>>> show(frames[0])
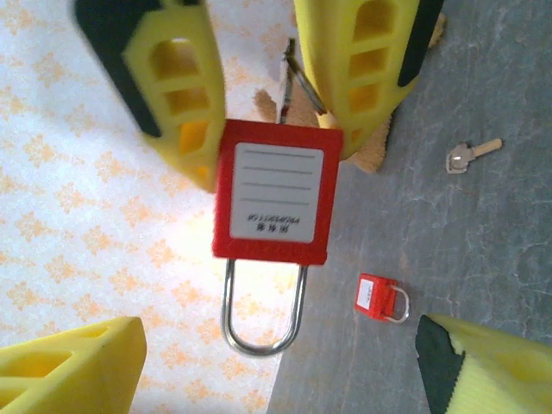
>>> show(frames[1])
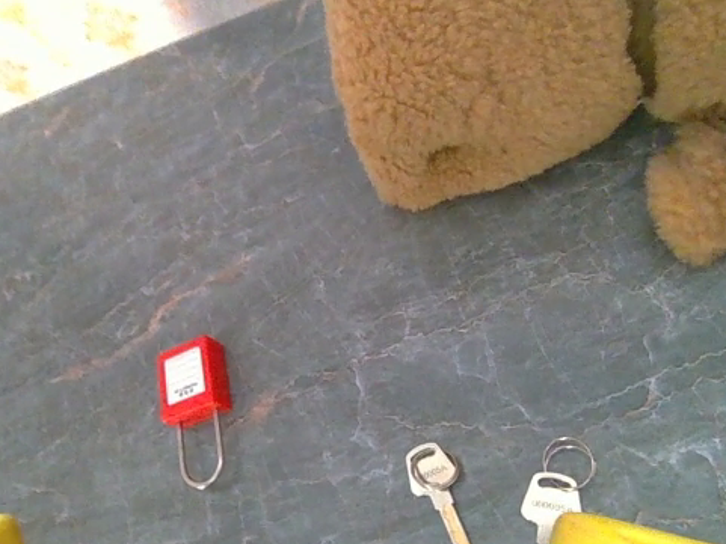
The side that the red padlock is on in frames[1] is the left.
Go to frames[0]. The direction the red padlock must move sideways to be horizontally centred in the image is left.
